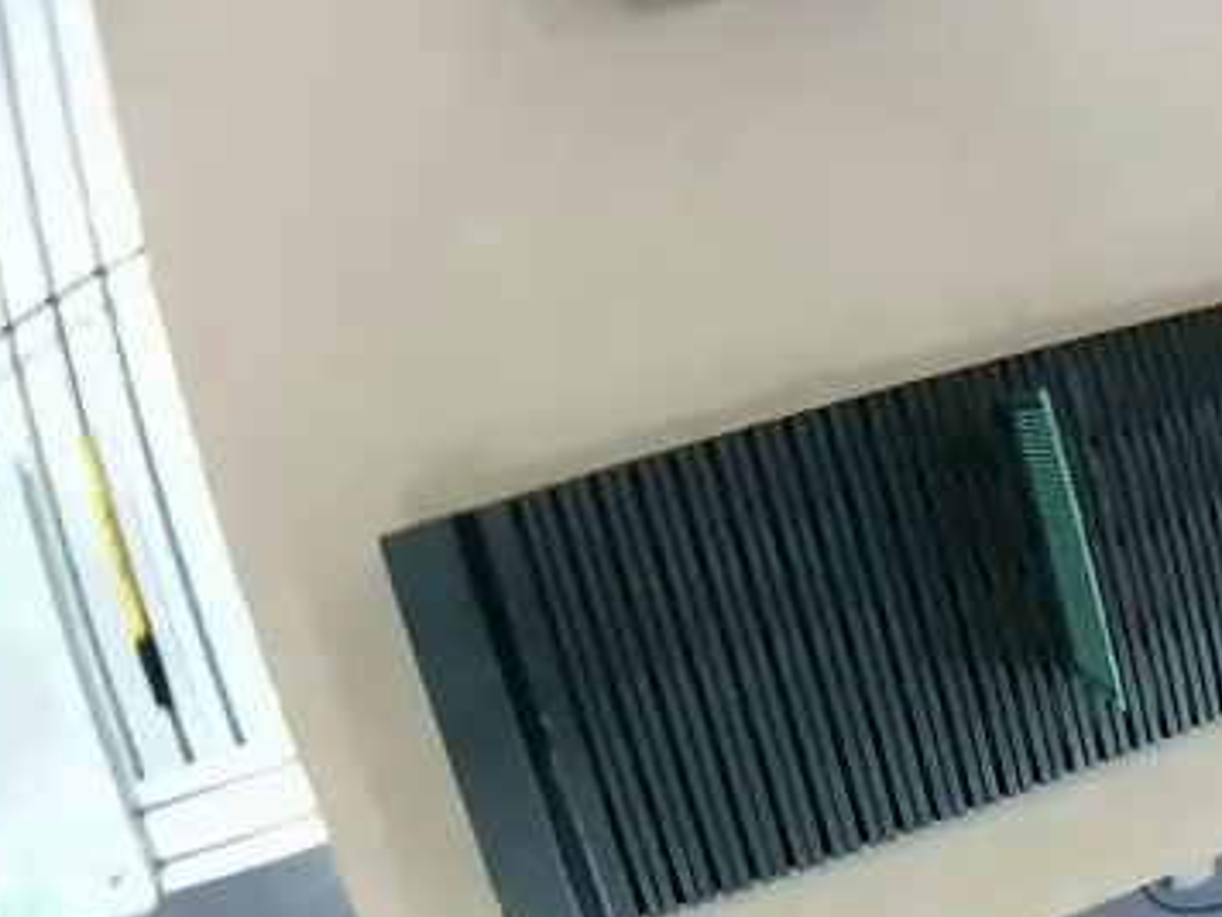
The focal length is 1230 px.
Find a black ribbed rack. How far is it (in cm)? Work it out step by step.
Position in the image: (732, 661)
Edge pixels: (899, 389), (1033, 789)
Apparent span = sqrt((1033 - 899)^2 + (789 - 389)^2) = 422 px
True span: about 17.6 cm
Depth = focal length * true span / apparent span = 1230 * 17.6 / 422 = 51.3 cm
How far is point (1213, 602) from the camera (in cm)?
51.9
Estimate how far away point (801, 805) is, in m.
0.490
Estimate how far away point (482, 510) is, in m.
0.450
